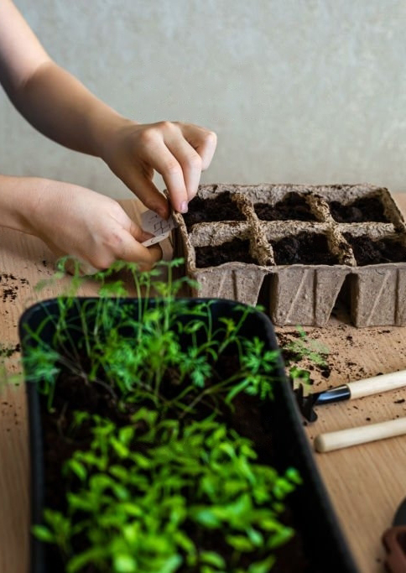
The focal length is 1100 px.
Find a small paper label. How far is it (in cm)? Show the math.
Pixel: (156, 226)
Endpoints: (142, 213), (167, 237)
Apparent size = √((167 - 142)² + (237 - 213)²) = 35 px
Physical size ≈ 2.4 cm
Distance = focal length × physical size / apparent size = 1100 × 2.4 / 35 = 75.4 cm
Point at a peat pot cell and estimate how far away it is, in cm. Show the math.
Pixel: (304, 250)
Endpoints: (273, 247), (336, 257)
Apparent size = √((336 - 273)² + (257 - 247)²) = 64 px
Physical size ≈ 4.2 cm
Distance = focal length × physical size / apparent size = 1100 × 4.2 / 64 = 72.2 cm
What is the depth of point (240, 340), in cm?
61.4
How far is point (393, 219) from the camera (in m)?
0.754
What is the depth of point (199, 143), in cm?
77.3
